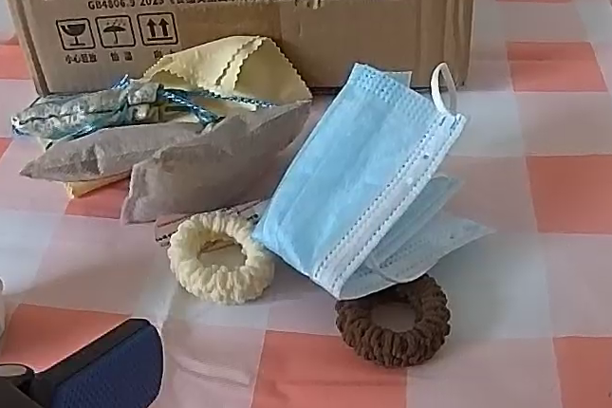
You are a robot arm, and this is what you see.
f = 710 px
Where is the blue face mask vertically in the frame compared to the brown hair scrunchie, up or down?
Up.
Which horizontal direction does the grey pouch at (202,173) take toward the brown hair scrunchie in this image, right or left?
Right.
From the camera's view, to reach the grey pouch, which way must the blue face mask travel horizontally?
Left.
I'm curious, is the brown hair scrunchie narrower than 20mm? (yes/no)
No.
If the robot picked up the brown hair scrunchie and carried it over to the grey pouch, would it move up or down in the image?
Up.
